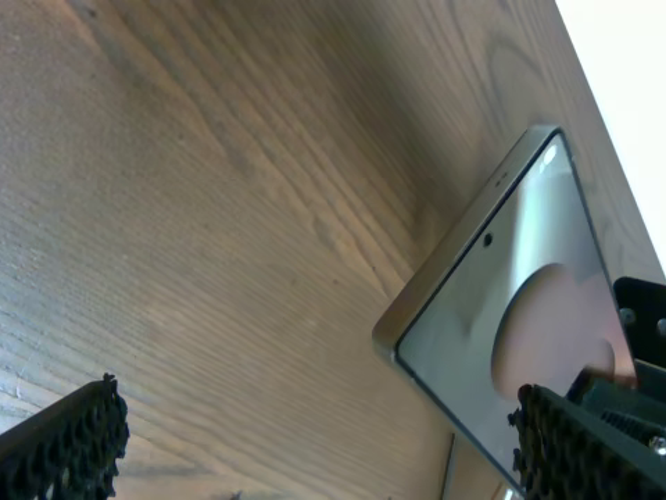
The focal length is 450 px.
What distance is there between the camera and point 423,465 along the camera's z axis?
18.55 inches

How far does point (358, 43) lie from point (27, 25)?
20.5 centimetres

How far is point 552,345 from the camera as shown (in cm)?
14.7

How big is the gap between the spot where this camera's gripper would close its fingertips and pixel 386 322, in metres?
0.026

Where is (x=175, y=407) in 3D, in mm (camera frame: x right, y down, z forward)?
(-104, 104, 296)

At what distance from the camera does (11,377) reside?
238 millimetres

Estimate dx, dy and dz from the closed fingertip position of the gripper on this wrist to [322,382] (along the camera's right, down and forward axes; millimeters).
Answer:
(-7, 74, 271)

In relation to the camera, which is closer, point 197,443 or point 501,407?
point 501,407

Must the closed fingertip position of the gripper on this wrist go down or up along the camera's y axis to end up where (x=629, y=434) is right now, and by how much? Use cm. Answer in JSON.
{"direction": "down", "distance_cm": 4.0}

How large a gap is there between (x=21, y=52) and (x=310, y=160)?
6.85 inches

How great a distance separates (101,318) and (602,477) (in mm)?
259

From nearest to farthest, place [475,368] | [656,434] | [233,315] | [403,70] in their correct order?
1. [475,368]
2. [656,434]
3. [233,315]
4. [403,70]

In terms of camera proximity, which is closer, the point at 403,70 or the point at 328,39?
the point at 328,39

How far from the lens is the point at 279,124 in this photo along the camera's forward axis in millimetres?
302

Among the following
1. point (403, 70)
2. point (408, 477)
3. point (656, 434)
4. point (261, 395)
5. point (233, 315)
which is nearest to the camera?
point (656, 434)

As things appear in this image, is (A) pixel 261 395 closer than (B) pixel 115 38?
No

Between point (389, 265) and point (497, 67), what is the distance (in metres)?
0.217

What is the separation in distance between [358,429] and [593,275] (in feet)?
0.990

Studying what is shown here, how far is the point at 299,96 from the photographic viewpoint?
1.006 ft

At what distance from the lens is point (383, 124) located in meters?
0.353

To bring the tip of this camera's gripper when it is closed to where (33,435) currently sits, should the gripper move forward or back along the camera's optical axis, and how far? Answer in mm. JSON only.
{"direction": "back", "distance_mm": 26}

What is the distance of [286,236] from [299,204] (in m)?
0.024

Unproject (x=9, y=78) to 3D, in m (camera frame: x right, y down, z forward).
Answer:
(-0.156, -0.082, 0.214)

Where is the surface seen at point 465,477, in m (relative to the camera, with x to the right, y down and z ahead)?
(0.154, 0.264, 0.521)

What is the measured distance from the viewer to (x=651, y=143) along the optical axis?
21.84 inches

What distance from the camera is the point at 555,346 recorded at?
0.486 feet

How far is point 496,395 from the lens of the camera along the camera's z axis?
0.445 ft
